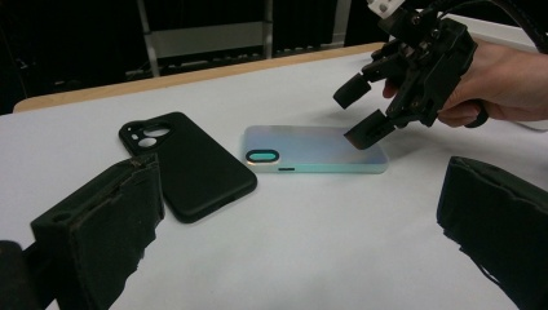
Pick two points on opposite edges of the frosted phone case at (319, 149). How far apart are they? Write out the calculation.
Actual span ~ 14.3 cm
Opposite edges: (244, 149), (380, 149)
Span in the image = 380 - 244 = 136 px
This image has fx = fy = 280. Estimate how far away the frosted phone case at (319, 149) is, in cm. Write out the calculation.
Depth = focal length * actual span / span in the image = 280 * 14.3 / 136 = 29.4 cm
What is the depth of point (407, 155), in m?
0.305
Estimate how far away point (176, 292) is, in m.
0.177
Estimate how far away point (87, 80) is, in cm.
164.2
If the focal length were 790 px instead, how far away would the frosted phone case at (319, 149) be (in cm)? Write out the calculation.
Depth = focal length * actual span / span in the image = 790 * 14.3 / 136 = 83.1 cm
